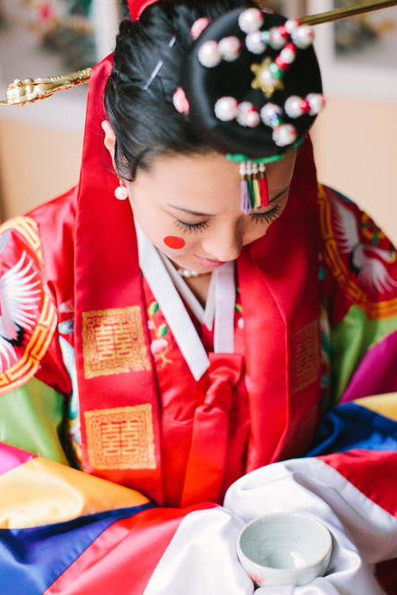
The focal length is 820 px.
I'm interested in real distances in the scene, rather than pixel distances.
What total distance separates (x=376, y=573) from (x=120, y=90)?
0.79 m

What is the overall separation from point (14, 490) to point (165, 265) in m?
0.38

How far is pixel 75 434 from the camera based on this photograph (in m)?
1.24

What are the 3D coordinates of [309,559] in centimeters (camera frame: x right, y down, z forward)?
(13, 31, 98)

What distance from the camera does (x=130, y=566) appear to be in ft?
3.48

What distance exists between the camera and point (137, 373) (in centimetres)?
118

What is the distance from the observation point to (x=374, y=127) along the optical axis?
8.36ft

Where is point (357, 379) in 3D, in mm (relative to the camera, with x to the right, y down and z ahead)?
(256, 132, 1321)

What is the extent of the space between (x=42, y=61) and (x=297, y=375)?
7.56 ft

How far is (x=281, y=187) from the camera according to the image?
3.25 ft

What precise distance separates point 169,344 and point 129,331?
0.06 m

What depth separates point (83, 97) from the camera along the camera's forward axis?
9.83ft

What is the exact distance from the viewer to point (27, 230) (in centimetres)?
120

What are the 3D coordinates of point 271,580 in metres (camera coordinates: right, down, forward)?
(0.08, 0.33, 0.95)

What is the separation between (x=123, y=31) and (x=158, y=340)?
1.41ft

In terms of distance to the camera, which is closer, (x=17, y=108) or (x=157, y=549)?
(x=157, y=549)

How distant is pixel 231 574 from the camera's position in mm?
977

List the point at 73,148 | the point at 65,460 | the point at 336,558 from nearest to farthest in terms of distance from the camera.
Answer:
the point at 336,558
the point at 65,460
the point at 73,148

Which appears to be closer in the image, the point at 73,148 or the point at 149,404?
the point at 149,404

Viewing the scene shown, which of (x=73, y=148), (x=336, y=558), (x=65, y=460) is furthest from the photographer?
(x=73, y=148)

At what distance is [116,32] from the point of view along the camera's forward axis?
1.18 m

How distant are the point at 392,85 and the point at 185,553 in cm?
181

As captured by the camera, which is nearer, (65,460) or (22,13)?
(65,460)
